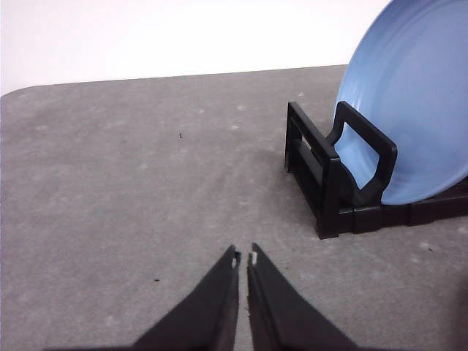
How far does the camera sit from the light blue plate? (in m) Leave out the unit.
0.323

